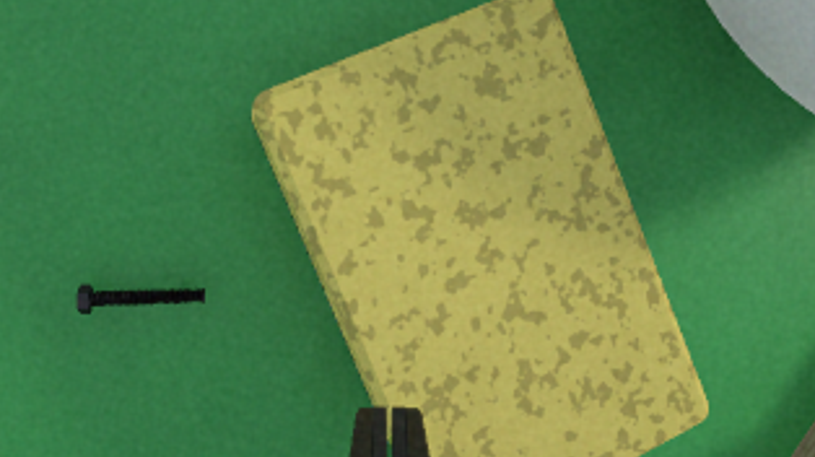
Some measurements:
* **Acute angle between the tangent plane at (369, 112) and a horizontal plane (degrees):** 0
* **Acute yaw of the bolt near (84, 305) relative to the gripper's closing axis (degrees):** 0
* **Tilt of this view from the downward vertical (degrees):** 14
